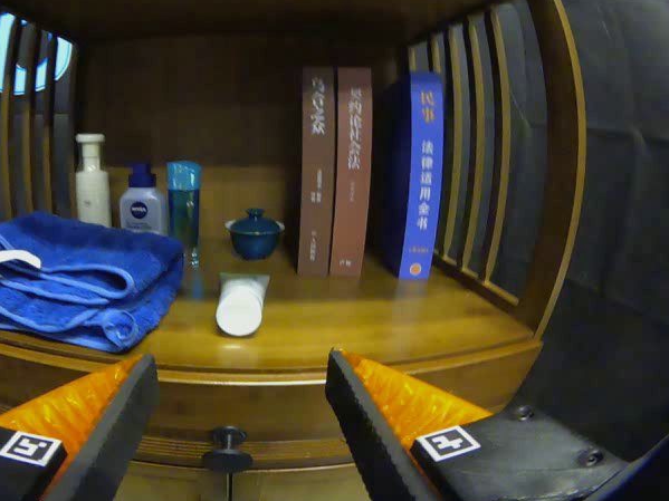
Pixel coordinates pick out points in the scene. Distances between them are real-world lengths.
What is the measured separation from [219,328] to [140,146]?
378 mm

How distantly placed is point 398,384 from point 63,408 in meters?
0.111

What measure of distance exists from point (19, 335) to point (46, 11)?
0.420 m

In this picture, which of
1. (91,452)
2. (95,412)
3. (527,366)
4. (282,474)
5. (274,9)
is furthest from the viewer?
(274,9)

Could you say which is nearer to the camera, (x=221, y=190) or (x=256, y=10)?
(x=256, y=10)

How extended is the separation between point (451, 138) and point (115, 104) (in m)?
0.496

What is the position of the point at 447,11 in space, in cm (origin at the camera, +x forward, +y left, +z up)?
(34.2, -16.5, 31.9)

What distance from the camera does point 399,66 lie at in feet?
1.753

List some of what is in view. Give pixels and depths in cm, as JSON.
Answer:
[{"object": "dark round knob", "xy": [227, 439], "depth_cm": 22.2}, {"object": "small lidded cup", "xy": [252, 233], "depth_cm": 43.8}, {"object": "countertop", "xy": [343, 324], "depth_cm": 31.4}, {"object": "white tube", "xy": [241, 306], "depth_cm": 27.5}, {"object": "folded blue towel", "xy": [69, 278], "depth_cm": 22.6}]

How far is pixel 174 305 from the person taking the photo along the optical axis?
0.311 m

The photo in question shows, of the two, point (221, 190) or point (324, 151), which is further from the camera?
point (221, 190)

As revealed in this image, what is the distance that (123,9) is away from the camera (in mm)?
293

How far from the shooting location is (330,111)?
1.232 ft

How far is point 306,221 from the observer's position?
0.413 m

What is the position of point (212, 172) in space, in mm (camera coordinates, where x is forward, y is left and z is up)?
(518, 181, 135)

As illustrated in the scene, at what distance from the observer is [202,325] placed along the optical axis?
0.930ft

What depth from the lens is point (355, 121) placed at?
0.386 m

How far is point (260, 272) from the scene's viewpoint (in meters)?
0.418
